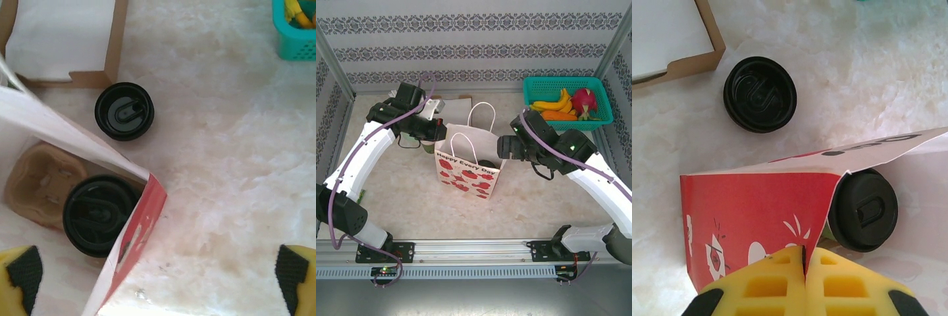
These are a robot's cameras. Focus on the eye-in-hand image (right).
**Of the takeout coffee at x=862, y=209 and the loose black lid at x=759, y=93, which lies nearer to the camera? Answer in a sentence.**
Weighing the takeout coffee at x=862, y=209 against the loose black lid at x=759, y=93 for camera distance, the nearer is the takeout coffee.

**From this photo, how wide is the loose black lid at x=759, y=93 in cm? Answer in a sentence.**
Side to side, the width of the loose black lid at x=759, y=93 is about 8.9cm.

